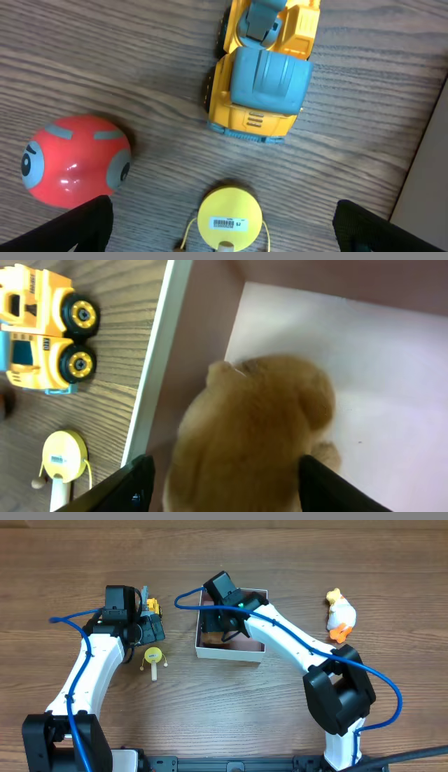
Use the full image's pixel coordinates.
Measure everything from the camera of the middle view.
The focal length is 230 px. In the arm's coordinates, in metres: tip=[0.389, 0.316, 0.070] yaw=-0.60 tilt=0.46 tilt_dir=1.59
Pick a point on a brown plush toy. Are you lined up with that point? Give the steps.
Brown plush toy: pixel (259, 428)
Where the gripper would land: (221, 468)
Gap right in the image ≈ 0.015 m
Gap up in the image ≈ 0.017 m
Image right, in the arm's axes = (cos(yaw), sin(yaw)) = (cos(-0.60), sin(-0.60)) = (0.825, -0.565)
Image up, in the arm's axes = (-sin(yaw), cos(yaw)) = (0.565, 0.825)
Move = gap right × image right + gap up × image up = 0.015 × (0.825, -0.565) + 0.017 × (0.565, 0.825) = (0.022, 0.006) m
Target = tip + move = (0.389, 0.316) + (0.022, 0.006) = (0.411, 0.322) m
Length of the move = √(0.022² + 0.006²) = 0.023 m
Lined up (within 0.02 m)? 0.023 ≥ 0.02, so no
